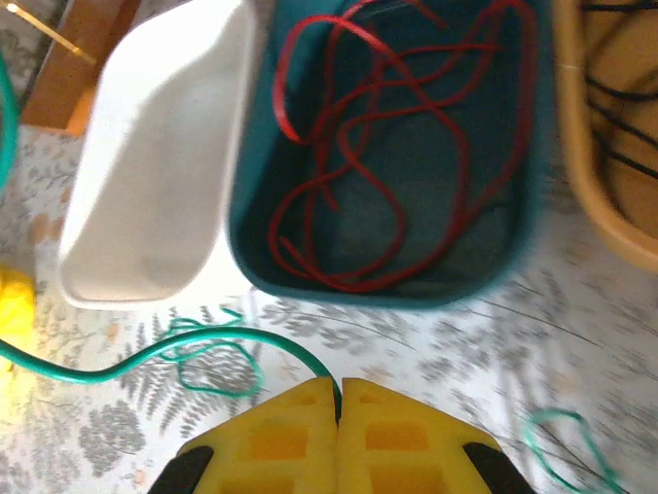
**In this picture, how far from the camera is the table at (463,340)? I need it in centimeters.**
22.2 centimeters.

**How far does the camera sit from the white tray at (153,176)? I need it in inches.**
14.6 inches, roughly.

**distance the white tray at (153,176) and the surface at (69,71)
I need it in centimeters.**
I'd say 23.2 centimeters.

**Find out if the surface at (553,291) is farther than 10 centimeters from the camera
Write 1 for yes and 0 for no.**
1

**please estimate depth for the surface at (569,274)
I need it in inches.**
I'd estimate 8.2 inches.

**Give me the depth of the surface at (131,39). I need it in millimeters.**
About 341 millimeters from the camera.

